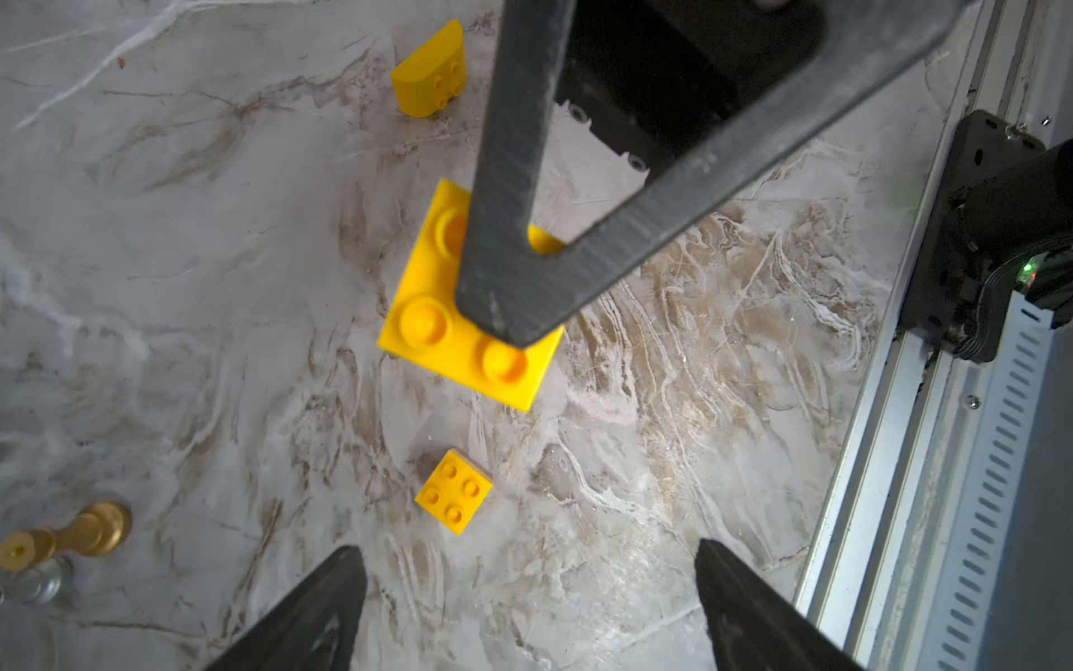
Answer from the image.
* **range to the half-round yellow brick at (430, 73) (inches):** 10
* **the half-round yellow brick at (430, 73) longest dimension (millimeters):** 60
